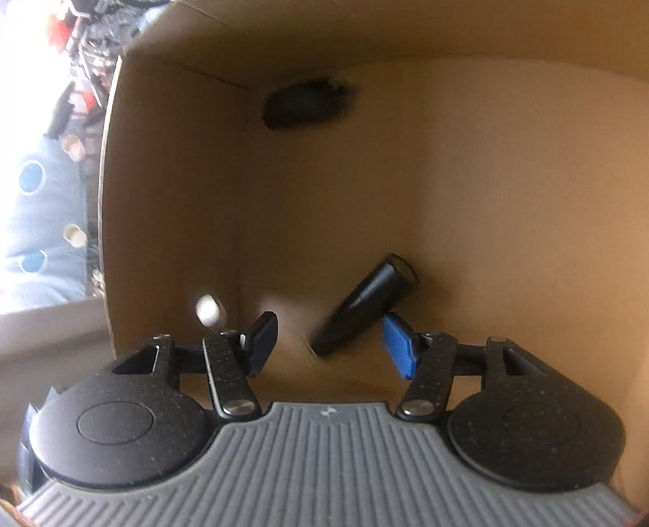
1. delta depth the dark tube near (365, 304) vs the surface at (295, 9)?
43 mm.
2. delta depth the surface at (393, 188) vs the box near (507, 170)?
35 mm.
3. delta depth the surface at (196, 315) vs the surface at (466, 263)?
47 mm.
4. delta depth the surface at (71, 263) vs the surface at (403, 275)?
1404 mm.
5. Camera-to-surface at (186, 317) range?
192 mm.
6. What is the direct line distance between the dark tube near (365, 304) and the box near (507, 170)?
102 mm.
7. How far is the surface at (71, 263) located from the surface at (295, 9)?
2283 mm.
